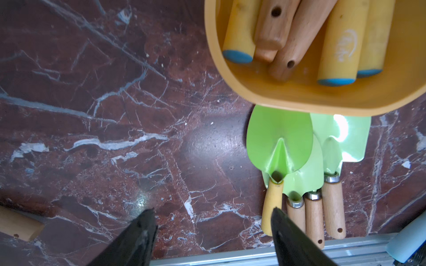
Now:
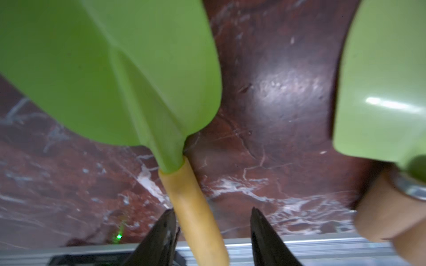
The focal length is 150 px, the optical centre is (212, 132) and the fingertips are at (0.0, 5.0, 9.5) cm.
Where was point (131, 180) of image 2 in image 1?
[181, 204]
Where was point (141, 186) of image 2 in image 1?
[184, 208]
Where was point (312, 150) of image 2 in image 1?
[259, 189]
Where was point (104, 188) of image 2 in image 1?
[165, 209]
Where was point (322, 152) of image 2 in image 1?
[263, 190]
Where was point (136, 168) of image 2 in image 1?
[186, 197]
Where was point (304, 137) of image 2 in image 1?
[255, 184]
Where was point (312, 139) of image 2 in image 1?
[258, 185]
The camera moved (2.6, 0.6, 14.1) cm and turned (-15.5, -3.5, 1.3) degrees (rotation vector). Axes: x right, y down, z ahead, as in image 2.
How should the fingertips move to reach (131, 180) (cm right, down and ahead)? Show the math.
Same point in image 1: (181, 204)
Lens distortion: small
Without the rotation = (181, 204) rotated by (15.5, 3.5, -1.3) degrees = (194, 159)
Parallax in x = 194 - 131 = 63 px
Pixels from centre = 194 - 212 = -18 px
Depth = (focal length · move right - pixels from centre · move ahead) / parallax = (150 · 2.6 - (-18) · 14.1) / 63 = (390 - (-253.8)) / 63 = 643.8 / 63 = 10.2 cm
Right of the camera ≈ -5.5 cm
Down from the camera ≈ 3.1 cm
From the fingertips = (right, down, depth) - fingertips = (-5.5, 3.1, 10.2) - (0.0, 5.0, 9.5) = (-5.5, -1.9, 0.7) cm
Between the fingers? no
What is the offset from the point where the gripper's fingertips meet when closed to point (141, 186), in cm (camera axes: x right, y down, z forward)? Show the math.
Same point in image 1: (184, 208)
Lens distortion: small
Without the rotation = (184, 208) rotated by (15.5, 3.5, -1.3) degrees = (197, 162)
Parallax in x = 197 - 141 = 56 px
Pixels from centre = 197 - 212 = -15 px
Depth = (focal length · move right - pixels from centre · move ahead) / parallax = (150 · 2.6 - (-15) · 14.1) / 56 = (390 - (-211.5)) / 56 = 601.5 / 56 = 10.7 cm
Right of the camera ≈ -5.1 cm
Down from the camera ≈ 3.7 cm
From the fingertips = (right, down, depth) - fingertips = (-5.1, 3.7, 10.7) - (0.0, 5.0, 9.5) = (-5.1, -1.3, 1.2) cm
Between the fingers? no
